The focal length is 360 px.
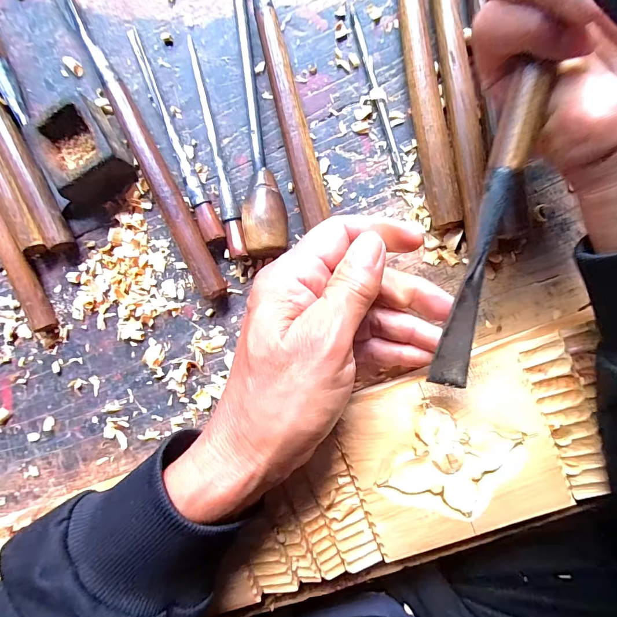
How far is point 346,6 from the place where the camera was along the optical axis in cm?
23.0

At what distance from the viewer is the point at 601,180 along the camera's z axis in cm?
15.1

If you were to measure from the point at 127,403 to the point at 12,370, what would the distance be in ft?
0.291

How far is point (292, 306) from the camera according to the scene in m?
0.168

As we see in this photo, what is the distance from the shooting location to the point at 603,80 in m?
0.139

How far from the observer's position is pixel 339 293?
0.171m

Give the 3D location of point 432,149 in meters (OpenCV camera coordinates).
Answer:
(0.074, -0.095, 0.216)

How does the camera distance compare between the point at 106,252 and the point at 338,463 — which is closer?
the point at 338,463

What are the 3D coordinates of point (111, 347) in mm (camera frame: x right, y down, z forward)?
(-139, 28, 257)

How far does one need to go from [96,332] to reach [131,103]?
15.5 centimetres

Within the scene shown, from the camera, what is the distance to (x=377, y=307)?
0.213 meters

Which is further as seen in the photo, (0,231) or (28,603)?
(0,231)

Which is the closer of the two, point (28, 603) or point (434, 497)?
point (28, 603)

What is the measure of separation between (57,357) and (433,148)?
0.291 metres

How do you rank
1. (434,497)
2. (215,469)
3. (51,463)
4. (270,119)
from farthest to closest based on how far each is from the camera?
1. (51,463)
2. (270,119)
3. (434,497)
4. (215,469)

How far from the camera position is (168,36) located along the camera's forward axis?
0.240 metres

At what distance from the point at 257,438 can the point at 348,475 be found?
0.092 metres

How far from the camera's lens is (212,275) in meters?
0.233

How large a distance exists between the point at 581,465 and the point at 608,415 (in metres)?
0.039

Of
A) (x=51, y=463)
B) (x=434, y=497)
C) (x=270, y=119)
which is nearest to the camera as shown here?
(x=434, y=497)

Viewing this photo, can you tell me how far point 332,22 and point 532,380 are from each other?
0.827ft

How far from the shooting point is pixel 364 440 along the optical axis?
0.709ft

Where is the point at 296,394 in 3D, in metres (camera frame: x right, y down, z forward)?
(-0.005, 0.036, 0.152)
